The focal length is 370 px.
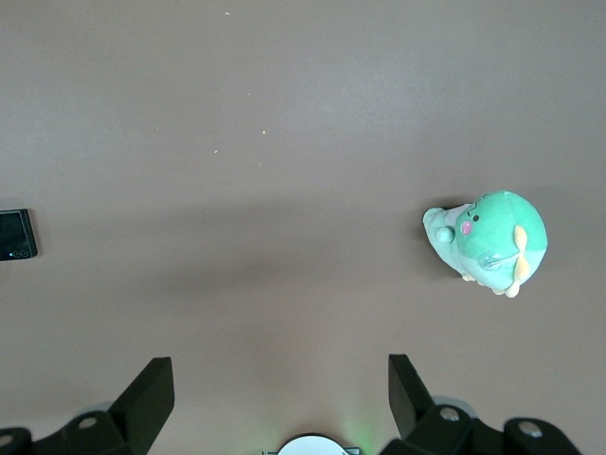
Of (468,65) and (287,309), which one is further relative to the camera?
(287,309)

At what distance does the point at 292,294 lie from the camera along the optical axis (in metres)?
0.636

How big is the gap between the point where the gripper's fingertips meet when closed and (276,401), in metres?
0.587

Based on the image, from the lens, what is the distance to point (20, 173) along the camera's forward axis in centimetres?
60.0

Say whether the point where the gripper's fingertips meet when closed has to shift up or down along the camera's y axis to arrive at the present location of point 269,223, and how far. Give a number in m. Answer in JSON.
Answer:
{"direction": "up", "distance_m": 0.069}

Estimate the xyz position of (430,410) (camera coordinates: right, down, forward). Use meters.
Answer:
(0.037, 0.054, 0.108)

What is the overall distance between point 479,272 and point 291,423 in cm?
46.7

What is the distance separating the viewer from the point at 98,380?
2.253 ft

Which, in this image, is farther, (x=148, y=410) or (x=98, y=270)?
(x=98, y=270)

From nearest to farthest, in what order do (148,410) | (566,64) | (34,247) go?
(148,410) → (566,64) → (34,247)

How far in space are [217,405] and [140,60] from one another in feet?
2.012

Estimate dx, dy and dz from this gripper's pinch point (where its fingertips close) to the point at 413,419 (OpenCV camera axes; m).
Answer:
(0.045, 0.000, -0.049)

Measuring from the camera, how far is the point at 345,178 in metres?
0.587

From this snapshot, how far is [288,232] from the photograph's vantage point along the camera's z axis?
0.610 meters

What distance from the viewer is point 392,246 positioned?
0.611 meters

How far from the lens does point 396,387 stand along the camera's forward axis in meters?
0.136

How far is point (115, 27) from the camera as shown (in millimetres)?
544

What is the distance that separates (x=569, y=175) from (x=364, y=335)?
1.389 feet

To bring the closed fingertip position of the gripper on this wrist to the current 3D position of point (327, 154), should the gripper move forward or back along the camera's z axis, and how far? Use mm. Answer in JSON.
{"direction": "forward", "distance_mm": 415}

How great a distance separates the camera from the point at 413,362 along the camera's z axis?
659mm

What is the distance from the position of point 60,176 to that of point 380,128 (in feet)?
1.727

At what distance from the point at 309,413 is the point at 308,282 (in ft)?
0.872

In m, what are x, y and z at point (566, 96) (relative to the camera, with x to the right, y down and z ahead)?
(0.396, -0.201, 0.549)

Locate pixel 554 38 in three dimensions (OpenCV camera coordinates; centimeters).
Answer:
(36.5, -27.9, 53.2)

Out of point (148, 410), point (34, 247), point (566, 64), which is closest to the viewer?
point (148, 410)

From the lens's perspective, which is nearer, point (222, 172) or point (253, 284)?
point (222, 172)

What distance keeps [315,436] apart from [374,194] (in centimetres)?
47.2
